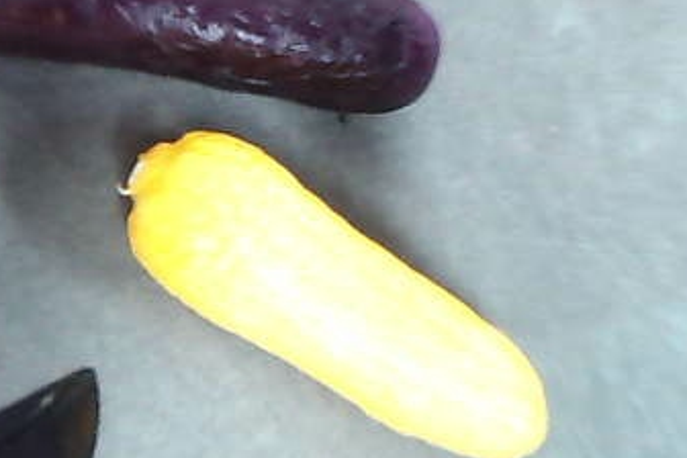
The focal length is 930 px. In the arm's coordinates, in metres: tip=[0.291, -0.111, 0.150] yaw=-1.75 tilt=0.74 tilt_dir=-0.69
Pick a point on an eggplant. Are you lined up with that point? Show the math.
Eggplant: pixel (246, 19)
Spot straight below the gripper: (209, 431)
Offset right in the image ≈ -0.005 m (measured parallel to the ground, though from here the point appears right of the landing spot)
Offset up in the image ≈ 0.104 m
Image right, in the arm's axes = (cos(yaw), sin(yaw)) = (cos(-1.75), sin(-1.75)) = (-0.178, -0.984)
Image up, in the arm's axes = (-sin(yaw), cos(yaw)) = (0.984, -0.178)
Move = offset right × image right + offset up × image up = -0.005 × (-0.178, -0.984) + 0.104 × (0.984, -0.178) = (0.103, -0.014) m
Goal = tip + move = (0.291, -0.111) + (0.103, -0.014) = (0.394, -0.125) m
Length of the move = √(0.103² + (-0.014)²) = 0.104 m
Lined up (within 0.02 m)? 0.104 ≥ 0.02, so no
